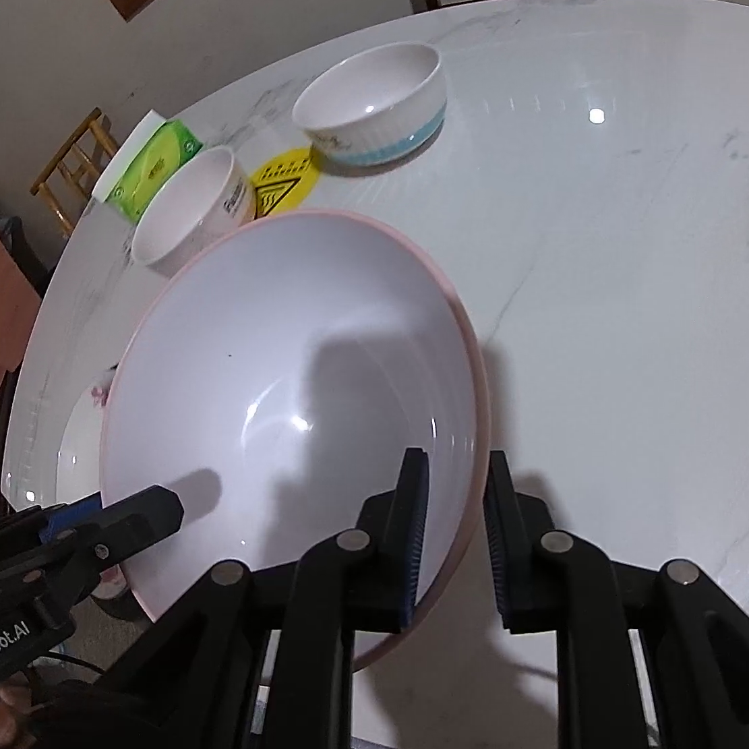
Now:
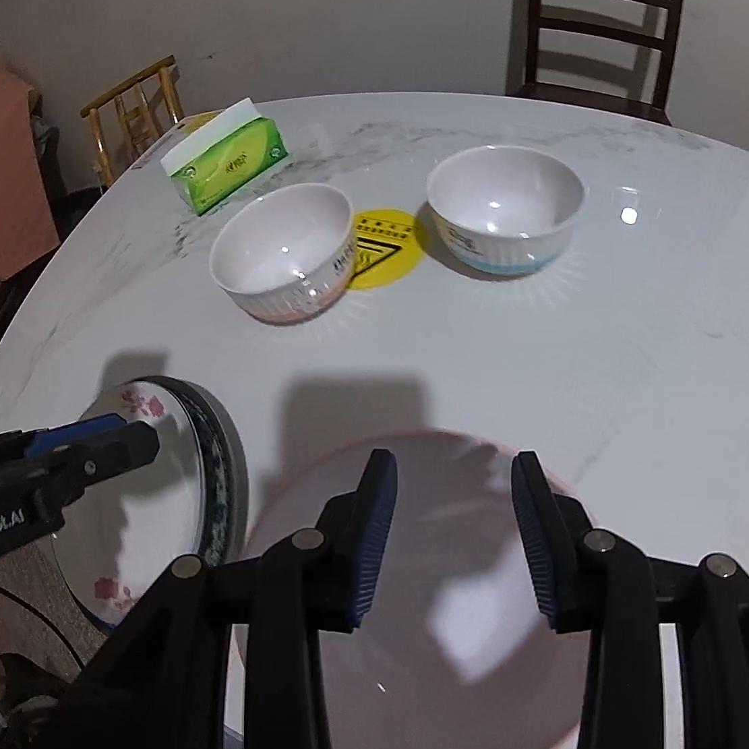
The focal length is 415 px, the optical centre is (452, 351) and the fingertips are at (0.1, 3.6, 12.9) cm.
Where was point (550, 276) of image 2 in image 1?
[439, 148]
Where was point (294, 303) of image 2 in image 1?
[200, 252]
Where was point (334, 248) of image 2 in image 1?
[220, 192]
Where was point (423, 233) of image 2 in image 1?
[317, 158]
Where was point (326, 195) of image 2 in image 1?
[214, 155]
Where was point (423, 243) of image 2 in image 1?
[319, 166]
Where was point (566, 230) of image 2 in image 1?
[423, 94]
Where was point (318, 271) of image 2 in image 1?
[210, 215]
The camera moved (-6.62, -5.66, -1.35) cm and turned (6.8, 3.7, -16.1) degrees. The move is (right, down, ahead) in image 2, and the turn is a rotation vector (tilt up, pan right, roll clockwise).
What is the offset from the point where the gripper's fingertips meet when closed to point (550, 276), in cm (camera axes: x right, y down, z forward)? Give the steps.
Match in image 1: (439, 148)
Lens distortion: large, but it has little effect on this depth
Without the rotation = (439, 148) rotated by (-6.8, -3.7, 16.1) degrees = (461, 206)
Parallax in x = 461 - 550 = -89 px
Pixels from centre = 461 - 452 = 9 px
Depth = (focal length · move right - pixels from centre · move ahead) / parallax = (415 · (-6.62) - 9 · (-1.35)) / (-89) = (-2747.3 - (-12.15)) / (-89) = -2735.15 / (-89) = 30.7 cm
Right of the camera ≈ 7.5 cm
Down from the camera ≈ -5.8 cm
Offset = (right, down, depth) - fingertips = (7.5, -5.8, 30.7) - (0.1, 3.6, 12.9) = (7.4, -9.4, 17.8) cm
Between the fingers? no
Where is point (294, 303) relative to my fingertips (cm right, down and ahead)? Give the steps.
Match in image 1: (200, 252)
Lens distortion: too large to triangulate
Depth ≈ 26.1 cm
Right of the camera ≈ -10.5 cm
Down from the camera ≈ -3.2 cm
Offset = (right, down, depth) - fingertips = (-10.5, -3.2, 26.1) - (0.1, 3.6, 12.9) = (-10.6, -6.8, 13.2) cm
Between the fingers? no
